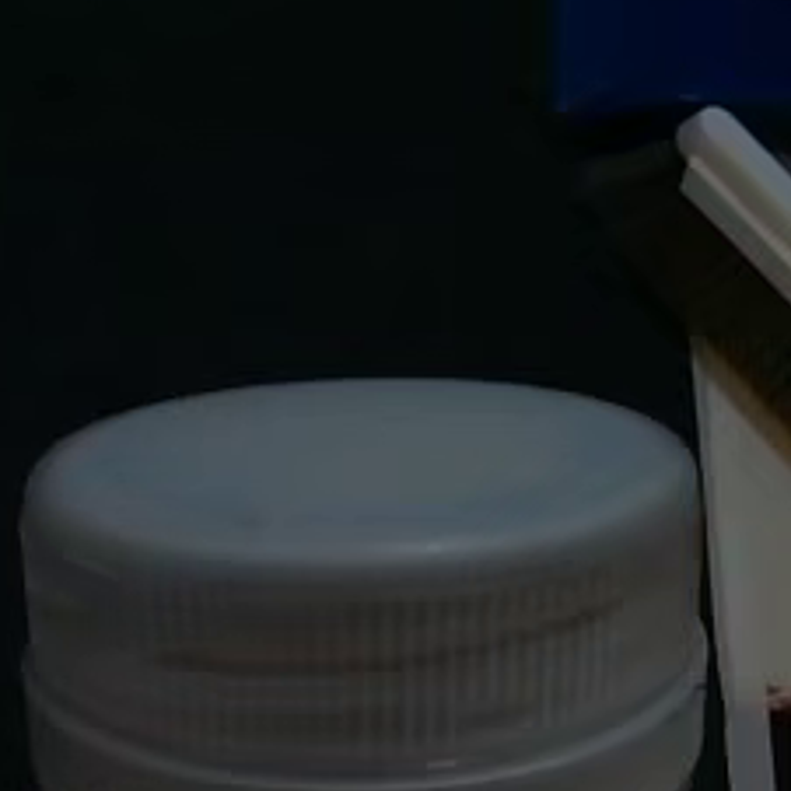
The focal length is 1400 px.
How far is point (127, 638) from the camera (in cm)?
6.3
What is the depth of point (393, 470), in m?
0.068
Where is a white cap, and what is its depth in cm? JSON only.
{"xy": [365, 635], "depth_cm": 5.9}
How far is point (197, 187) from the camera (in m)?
0.404
